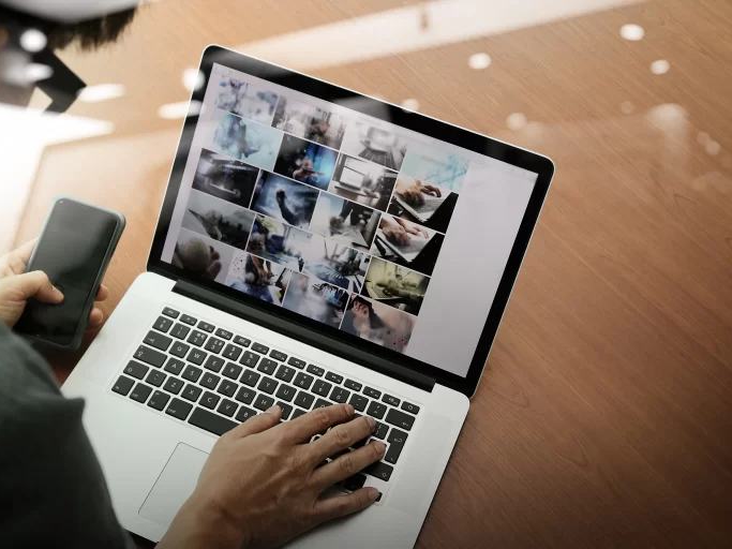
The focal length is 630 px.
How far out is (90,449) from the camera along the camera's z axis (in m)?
0.48

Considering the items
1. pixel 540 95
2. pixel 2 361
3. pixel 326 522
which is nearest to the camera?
pixel 2 361

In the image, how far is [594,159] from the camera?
0.84 meters

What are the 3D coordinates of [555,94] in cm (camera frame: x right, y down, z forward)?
(26, -25, 86)

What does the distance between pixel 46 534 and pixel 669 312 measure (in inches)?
28.5

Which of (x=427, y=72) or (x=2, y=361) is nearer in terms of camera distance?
(x=2, y=361)

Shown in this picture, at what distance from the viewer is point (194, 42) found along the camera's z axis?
91cm

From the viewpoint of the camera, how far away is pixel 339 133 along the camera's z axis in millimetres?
750

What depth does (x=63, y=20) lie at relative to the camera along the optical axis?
0.93m

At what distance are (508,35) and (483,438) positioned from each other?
21.5 inches

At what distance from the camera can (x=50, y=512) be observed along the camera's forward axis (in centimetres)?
45

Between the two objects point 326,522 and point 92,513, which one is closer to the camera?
point 92,513

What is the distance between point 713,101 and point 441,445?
23.2 inches

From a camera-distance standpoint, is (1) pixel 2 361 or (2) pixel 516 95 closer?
(1) pixel 2 361

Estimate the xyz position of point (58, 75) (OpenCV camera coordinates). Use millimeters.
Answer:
(-445, -288, 915)

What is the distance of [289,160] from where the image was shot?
0.76 metres

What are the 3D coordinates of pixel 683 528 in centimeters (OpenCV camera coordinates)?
(38, 30, 75)

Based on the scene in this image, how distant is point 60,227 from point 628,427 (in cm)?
75

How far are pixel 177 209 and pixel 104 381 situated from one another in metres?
0.23

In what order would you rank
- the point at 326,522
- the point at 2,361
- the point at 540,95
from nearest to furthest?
the point at 2,361 < the point at 326,522 < the point at 540,95

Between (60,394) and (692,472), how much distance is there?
0.71 meters

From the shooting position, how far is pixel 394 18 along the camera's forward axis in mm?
892

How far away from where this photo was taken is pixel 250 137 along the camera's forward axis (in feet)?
2.50
